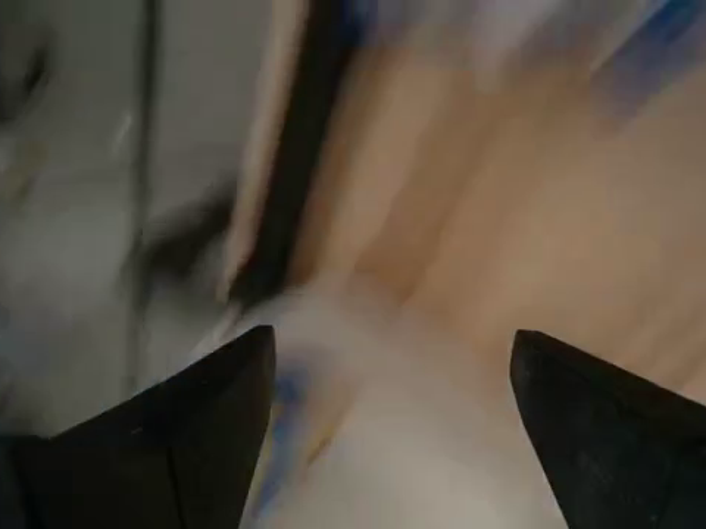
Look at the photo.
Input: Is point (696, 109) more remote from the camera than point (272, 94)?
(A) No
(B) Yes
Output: A
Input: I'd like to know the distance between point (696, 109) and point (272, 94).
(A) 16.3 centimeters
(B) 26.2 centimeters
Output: A
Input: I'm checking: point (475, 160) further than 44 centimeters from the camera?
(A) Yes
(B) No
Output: B
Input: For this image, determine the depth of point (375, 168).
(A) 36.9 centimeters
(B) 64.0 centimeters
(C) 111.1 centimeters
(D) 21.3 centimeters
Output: D
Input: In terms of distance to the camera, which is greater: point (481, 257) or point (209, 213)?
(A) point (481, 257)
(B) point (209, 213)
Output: B
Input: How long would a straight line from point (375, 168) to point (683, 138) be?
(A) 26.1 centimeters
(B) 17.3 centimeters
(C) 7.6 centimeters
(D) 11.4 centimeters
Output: D
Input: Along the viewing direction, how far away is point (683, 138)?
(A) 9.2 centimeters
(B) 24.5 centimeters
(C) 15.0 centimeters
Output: C
